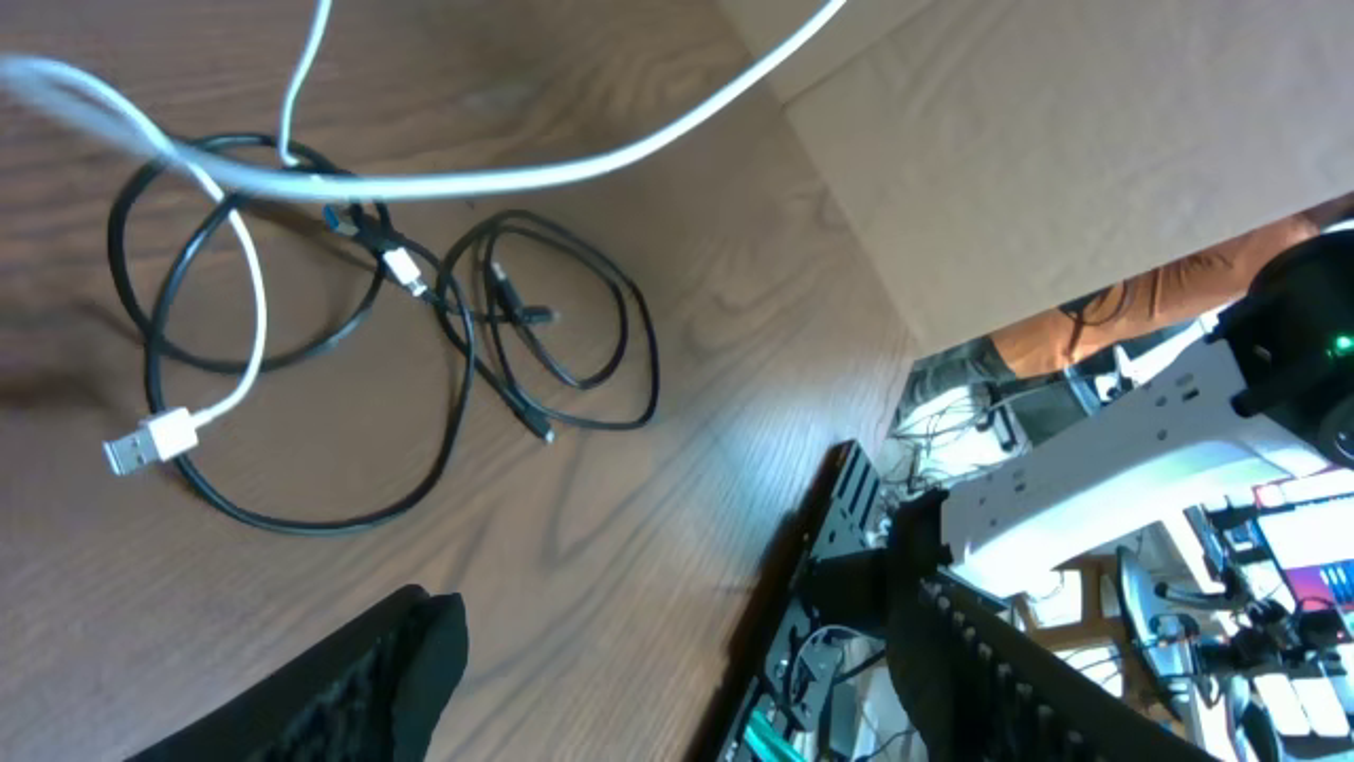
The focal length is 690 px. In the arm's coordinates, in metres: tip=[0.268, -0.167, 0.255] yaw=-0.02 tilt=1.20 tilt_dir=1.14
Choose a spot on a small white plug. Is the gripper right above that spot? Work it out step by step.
Small white plug: at (161, 437)
Where the gripper would land: (161, 736)
Offset right in the image ≈ -0.043 m
Offset up in the image ≈ 0.096 m
Image right, in the arm's axes = (cos(yaw), sin(yaw)) = (cos(-0.02), sin(-0.02)) = (1.000, -0.020)
Image up, in the arm's axes = (-sin(yaw), cos(yaw)) = (0.020, 1.000)
Move = offset right × image right + offset up × image up = -0.043 × (1.000, -0.020) + 0.096 × (0.020, 1.000) = (-0.041, 0.097) m
New position = tip + move = (0.268, -0.167) + (-0.041, 0.097) = (0.227, -0.070) m
Length of the move = √((-0.041)² + 0.097²) = 0.105 m
Lined up (within 0.02 m)? 0.105 ≥ 0.02, so no
